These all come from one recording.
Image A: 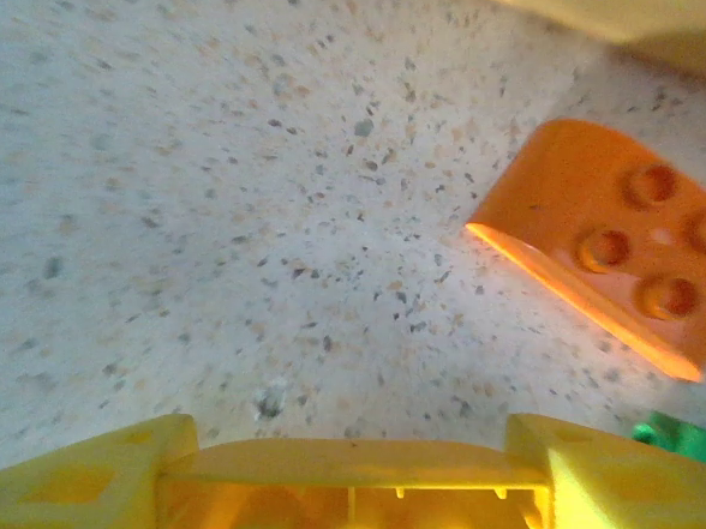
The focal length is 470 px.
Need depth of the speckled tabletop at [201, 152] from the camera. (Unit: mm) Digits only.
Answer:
118
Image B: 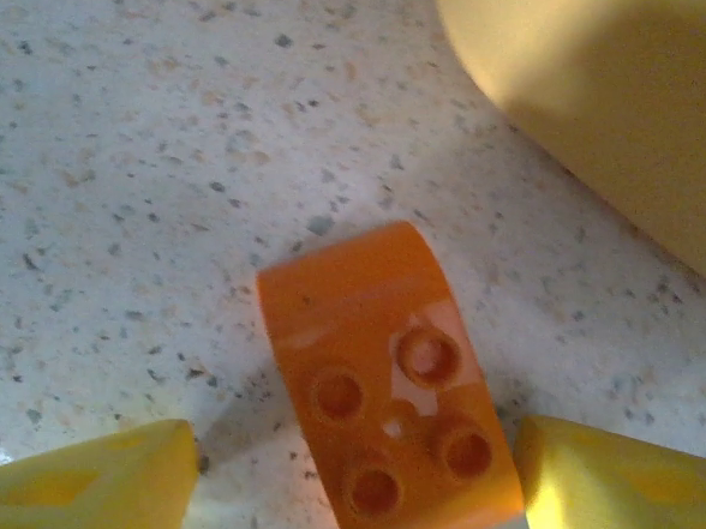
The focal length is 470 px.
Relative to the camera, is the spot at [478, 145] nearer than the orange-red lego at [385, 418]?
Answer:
No.
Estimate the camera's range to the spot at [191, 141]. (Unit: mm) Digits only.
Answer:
95
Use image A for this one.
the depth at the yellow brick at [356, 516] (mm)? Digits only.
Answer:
74
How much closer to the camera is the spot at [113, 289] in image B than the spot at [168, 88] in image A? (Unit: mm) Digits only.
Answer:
26
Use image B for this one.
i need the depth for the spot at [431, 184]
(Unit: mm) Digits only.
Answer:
99
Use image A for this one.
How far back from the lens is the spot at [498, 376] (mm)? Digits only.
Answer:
114
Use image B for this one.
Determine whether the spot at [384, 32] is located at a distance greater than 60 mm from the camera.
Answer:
Yes.
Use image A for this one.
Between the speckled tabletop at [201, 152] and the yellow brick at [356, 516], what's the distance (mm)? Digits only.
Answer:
90
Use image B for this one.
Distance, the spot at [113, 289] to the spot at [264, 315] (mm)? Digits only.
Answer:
35
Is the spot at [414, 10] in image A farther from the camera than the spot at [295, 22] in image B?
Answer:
Yes.
